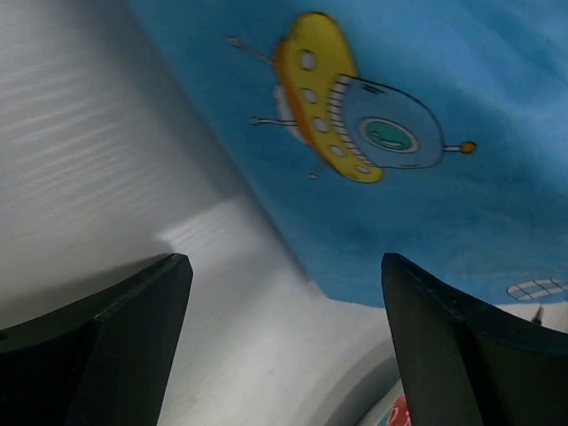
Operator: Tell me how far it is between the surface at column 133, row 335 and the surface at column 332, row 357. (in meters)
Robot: around 0.160m
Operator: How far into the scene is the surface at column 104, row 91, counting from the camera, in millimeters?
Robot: around 115mm
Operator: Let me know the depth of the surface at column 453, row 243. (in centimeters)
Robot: around 13.5cm
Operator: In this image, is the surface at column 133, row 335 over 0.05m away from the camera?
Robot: yep
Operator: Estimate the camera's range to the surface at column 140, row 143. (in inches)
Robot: around 5.0in
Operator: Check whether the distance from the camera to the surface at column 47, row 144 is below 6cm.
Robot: nope
